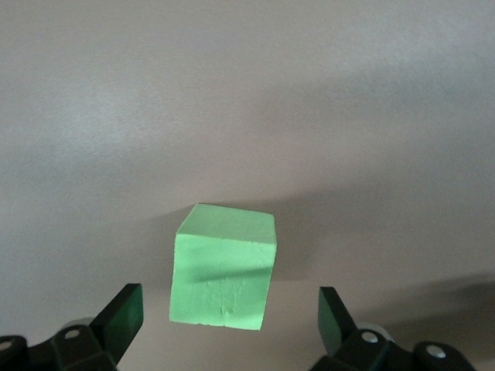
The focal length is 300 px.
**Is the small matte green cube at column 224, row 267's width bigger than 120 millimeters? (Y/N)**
N

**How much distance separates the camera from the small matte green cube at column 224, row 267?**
17.9 centimeters

